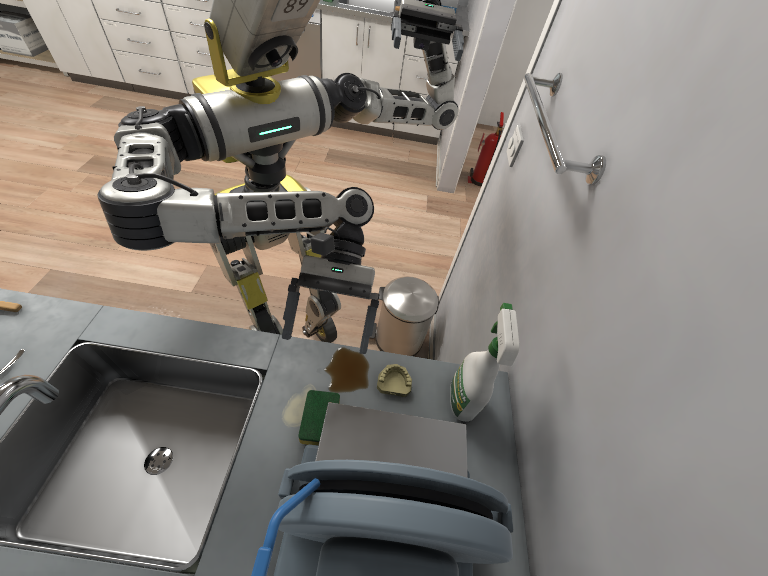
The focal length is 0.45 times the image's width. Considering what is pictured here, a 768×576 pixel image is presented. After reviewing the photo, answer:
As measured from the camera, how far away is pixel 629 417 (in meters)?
0.439

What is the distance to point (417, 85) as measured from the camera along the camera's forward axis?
107.99 inches

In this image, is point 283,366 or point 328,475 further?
point 283,366

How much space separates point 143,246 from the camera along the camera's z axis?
47.5cm

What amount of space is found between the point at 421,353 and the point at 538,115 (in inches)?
52.00

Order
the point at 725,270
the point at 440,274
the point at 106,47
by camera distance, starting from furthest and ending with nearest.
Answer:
the point at 106,47 → the point at 440,274 → the point at 725,270

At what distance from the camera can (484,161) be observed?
267.7cm

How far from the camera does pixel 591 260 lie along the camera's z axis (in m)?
0.573

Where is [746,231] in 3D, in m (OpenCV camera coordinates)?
(0.337, -0.053, 0.334)

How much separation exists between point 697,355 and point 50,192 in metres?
3.108

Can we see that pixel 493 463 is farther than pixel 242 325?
No

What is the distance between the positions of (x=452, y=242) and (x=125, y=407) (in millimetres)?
1969

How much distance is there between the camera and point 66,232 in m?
2.052

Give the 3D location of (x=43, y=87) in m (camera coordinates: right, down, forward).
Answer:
(-2.828, -1.665, 2.984)

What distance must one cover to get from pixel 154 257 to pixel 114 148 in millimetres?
1203

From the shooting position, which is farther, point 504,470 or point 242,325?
point 242,325

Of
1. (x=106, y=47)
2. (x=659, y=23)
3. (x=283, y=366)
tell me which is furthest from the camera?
(x=106, y=47)

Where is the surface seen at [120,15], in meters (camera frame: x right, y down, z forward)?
(-1.918, -1.984, 2.616)

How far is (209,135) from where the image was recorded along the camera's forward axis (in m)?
0.695

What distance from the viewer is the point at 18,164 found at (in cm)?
236.1

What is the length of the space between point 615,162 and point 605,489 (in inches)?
18.36

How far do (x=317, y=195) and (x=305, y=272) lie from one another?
0.380ft

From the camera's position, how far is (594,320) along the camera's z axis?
0.540 meters
